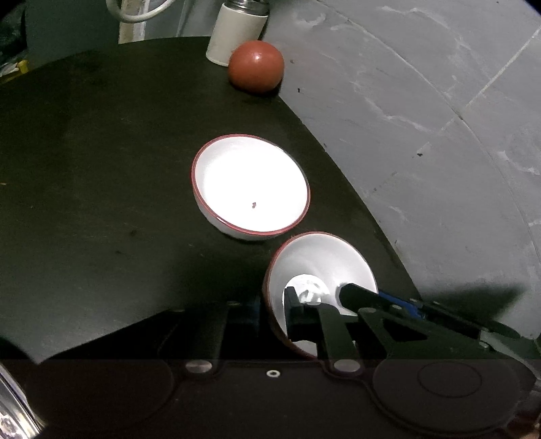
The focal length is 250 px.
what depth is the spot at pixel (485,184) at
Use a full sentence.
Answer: The camera depth at the spot at pixel (485,184) is 16.2 centimetres.
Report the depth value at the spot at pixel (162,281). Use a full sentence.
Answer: The distance between the lens and the spot at pixel (162,281) is 16.2 centimetres.
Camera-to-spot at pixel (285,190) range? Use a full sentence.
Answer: From the viewpoint of this photo, the spot at pixel (285,190) is 19.9 centimetres away.
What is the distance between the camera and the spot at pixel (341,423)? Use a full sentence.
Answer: Relative to the camera, the spot at pixel (341,423) sits at a depth of 3.9 centimetres.
